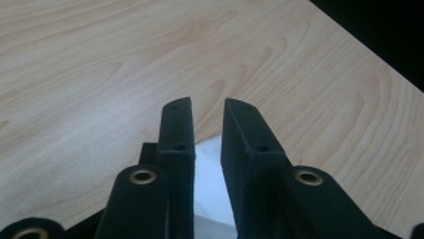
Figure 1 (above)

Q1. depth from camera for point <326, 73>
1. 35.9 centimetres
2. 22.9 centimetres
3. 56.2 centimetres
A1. 1

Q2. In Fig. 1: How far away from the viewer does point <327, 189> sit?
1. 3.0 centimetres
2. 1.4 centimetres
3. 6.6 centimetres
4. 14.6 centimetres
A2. 3

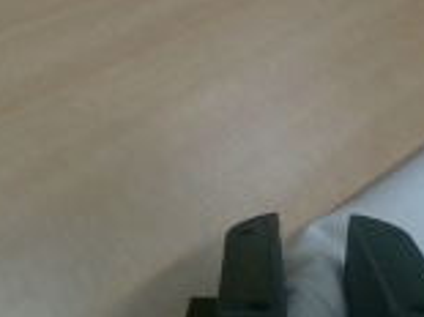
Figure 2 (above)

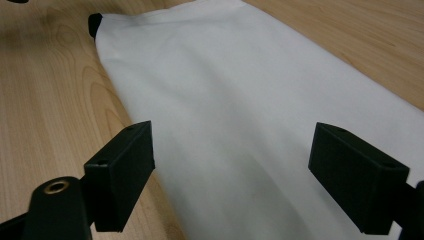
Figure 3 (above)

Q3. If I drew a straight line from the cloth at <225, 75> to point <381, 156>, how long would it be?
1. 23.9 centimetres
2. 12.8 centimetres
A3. 2

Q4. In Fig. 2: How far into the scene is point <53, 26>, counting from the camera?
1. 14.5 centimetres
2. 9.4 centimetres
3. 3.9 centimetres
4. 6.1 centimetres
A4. 1

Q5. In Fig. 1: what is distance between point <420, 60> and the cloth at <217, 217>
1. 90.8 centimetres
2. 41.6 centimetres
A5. 2

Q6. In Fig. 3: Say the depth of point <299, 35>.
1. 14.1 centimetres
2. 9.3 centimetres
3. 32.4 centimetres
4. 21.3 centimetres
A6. 4

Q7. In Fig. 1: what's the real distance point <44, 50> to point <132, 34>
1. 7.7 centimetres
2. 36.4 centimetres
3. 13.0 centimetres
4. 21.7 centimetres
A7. 1

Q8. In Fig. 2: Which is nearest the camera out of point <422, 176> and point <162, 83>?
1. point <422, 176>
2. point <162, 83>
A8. 1

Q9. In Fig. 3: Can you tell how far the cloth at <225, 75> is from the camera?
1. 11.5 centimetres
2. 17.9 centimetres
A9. 2

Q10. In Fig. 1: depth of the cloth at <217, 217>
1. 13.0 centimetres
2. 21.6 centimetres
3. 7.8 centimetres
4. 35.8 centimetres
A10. 2

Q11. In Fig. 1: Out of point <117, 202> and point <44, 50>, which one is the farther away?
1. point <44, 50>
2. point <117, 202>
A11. 1

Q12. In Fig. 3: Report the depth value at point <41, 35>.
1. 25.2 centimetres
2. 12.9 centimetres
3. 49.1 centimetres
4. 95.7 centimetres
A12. 1

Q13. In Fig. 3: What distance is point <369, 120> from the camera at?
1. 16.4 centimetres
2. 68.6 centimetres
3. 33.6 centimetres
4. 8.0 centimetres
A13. 1

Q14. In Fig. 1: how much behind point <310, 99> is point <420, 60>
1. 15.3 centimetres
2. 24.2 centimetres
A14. 1

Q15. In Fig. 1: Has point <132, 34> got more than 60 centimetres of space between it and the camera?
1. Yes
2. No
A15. 2

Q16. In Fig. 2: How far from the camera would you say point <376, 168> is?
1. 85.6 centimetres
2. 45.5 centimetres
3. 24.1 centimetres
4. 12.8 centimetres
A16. 4

